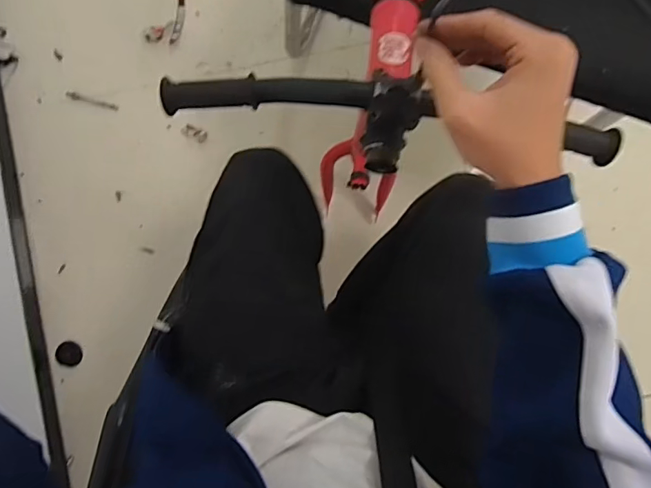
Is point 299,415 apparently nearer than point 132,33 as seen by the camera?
Yes

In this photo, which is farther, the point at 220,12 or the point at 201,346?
the point at 220,12

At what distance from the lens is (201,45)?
101.8 centimetres

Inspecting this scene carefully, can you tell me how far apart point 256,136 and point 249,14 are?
247 millimetres

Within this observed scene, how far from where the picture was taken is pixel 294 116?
1057 mm

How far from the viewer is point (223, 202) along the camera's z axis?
1.919 ft

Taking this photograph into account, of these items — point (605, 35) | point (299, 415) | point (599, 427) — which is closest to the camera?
point (599, 427)

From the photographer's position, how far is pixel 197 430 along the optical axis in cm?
48.2

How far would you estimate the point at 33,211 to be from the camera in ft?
3.348

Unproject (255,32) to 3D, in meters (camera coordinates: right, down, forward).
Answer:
(-0.146, -0.437, 1.009)

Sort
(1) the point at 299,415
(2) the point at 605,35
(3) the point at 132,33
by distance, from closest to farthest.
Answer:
1. (1) the point at 299,415
2. (2) the point at 605,35
3. (3) the point at 132,33

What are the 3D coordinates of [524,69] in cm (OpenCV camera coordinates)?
(11.6, -10.3, 29.8)

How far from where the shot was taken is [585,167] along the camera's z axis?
109.5cm

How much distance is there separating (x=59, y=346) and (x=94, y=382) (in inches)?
4.22

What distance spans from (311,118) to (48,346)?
725mm

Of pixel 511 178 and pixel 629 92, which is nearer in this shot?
pixel 511 178

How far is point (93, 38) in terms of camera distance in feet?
3.290

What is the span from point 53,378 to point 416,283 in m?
0.809

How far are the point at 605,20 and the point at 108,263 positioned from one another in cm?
93.8

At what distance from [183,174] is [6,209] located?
360mm

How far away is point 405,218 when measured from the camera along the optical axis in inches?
26.94

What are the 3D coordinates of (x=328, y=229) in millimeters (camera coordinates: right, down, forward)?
(3, -28, 984)

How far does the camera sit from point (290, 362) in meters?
0.556
